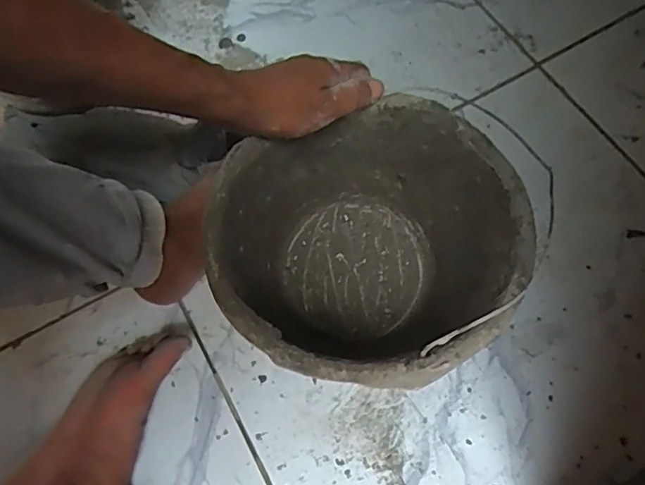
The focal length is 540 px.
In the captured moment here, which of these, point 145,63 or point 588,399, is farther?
point 588,399

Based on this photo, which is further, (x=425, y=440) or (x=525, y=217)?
(x=425, y=440)

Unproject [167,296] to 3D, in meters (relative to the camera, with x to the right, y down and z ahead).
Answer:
(-0.158, 0.055, 0.550)

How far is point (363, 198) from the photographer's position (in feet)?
1.839

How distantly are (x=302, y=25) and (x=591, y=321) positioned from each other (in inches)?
19.43

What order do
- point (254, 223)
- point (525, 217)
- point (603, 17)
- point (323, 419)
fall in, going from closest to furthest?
point (525, 217) < point (254, 223) < point (323, 419) < point (603, 17)

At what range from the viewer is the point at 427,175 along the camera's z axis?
49.1 cm

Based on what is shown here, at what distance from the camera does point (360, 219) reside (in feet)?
1.839

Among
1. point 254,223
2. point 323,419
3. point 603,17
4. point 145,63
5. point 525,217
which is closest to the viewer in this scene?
point 145,63

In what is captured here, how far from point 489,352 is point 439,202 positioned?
153 millimetres

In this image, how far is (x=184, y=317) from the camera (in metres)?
0.553

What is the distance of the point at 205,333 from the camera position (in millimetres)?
547

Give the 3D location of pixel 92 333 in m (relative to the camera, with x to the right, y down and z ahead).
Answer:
(-0.235, 0.092, 0.550)

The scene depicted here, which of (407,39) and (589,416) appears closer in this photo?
(589,416)

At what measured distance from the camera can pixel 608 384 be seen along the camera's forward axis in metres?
0.503

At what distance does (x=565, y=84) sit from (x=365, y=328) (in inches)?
15.21

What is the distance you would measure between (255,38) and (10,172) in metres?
0.441

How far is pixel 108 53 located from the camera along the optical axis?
0.308 m

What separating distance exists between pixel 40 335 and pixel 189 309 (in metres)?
0.152

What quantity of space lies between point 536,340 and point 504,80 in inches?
12.56

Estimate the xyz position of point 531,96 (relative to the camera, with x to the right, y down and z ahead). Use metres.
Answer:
(0.249, -0.173, 0.640)

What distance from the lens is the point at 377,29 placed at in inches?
27.06

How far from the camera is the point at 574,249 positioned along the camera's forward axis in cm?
55.9
